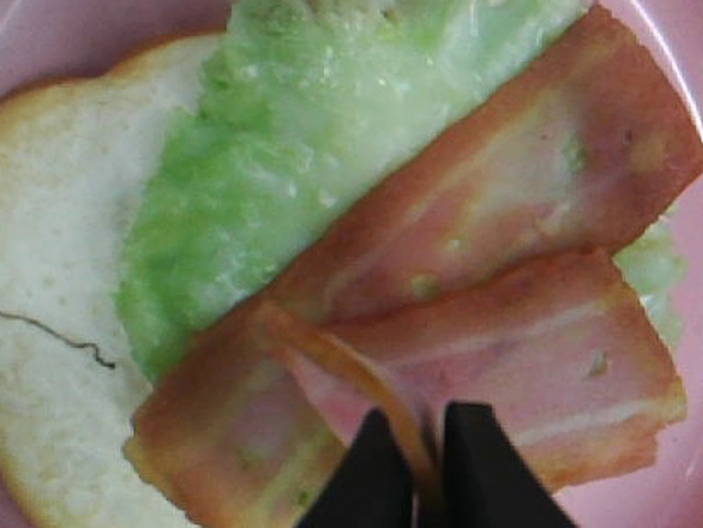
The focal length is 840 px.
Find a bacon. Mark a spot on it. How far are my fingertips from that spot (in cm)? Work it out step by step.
Where the fingertips would meet: at (423, 465), depth ≈ 12.1 cm
Bacon: at (576, 153), depth ≈ 17.2 cm
Forward = object depth - fingertip depth = 17.2 - 12.1 = 5.1 cm
Right of the fingertips ≈ 3.1 cm
Down from the fingertips ≈ -5.0 cm
Total distance = sqrt(forward^2 + right^2 + down^2) = sqrt(5.1^2 + 3.1^2 + (-5.0)^2) = 7.8 cm
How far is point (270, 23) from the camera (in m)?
0.152
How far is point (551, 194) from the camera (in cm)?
17.1
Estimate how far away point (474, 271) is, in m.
0.166
